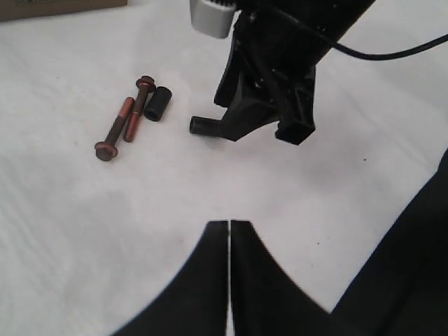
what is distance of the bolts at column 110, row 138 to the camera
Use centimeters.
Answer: 33.6 cm
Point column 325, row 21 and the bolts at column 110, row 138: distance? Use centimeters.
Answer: 20.7 cm
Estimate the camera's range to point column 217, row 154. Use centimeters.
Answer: 38.1 cm
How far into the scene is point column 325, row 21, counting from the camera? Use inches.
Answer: 8.7 in
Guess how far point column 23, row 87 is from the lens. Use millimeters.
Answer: 346 mm
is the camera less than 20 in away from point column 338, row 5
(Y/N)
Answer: Y
